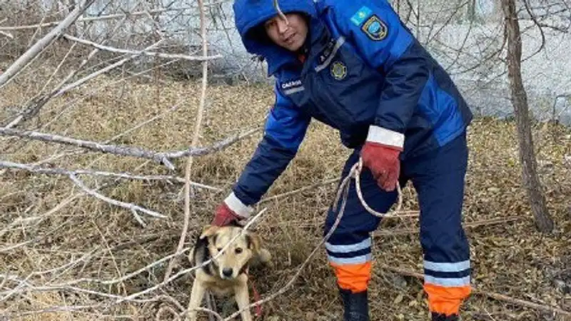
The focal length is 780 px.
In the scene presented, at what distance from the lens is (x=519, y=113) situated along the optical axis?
3.86 m

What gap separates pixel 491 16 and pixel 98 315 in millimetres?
3640

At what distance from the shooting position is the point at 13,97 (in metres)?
5.60

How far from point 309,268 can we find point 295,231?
23 cm

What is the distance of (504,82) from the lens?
5.89 metres

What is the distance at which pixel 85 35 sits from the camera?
389 cm

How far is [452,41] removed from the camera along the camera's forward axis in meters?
6.22

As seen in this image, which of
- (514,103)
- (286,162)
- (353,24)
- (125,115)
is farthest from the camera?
(125,115)

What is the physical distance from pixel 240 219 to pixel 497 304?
1.23 m

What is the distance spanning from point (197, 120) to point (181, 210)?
2.66 meters

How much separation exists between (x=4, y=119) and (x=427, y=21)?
3.01 m

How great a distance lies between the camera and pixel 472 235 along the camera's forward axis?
13.3 ft

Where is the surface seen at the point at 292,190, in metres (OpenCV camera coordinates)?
(0.04, 0.17, 4.45)

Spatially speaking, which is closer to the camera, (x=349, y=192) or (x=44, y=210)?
(x=349, y=192)

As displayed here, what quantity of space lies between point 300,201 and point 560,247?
4.51ft

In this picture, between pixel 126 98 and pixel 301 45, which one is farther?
pixel 126 98

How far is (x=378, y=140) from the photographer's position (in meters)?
2.70

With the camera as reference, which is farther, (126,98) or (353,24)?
(126,98)

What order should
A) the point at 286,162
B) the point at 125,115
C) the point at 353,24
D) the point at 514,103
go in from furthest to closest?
the point at 125,115
the point at 514,103
the point at 286,162
the point at 353,24

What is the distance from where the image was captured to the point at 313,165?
4.82 metres

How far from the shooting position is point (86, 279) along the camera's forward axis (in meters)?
2.51

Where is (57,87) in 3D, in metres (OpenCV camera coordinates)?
(-0.57, -0.18, 1.95)

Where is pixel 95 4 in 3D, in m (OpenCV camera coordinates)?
(-1.44, -1.19, 5.93)
